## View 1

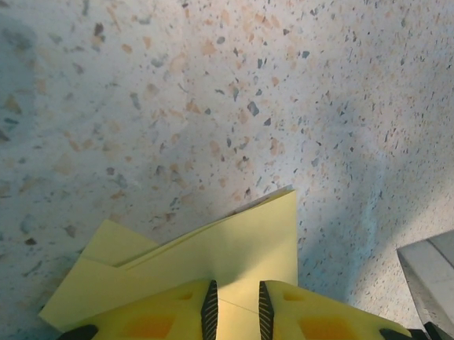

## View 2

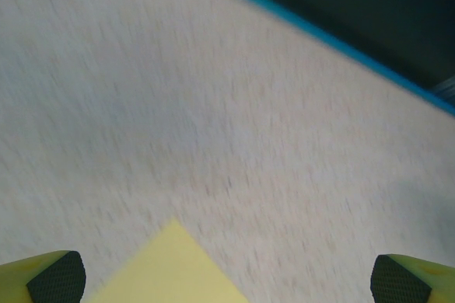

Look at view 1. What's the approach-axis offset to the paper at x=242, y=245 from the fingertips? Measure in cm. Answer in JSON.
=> {"result_cm": 1.1}
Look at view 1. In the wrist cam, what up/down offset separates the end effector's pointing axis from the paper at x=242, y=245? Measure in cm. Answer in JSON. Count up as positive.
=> {"up_cm": 1.0}
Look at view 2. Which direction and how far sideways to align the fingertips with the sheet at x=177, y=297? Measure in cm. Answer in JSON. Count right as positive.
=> {"right_cm": -4.0}
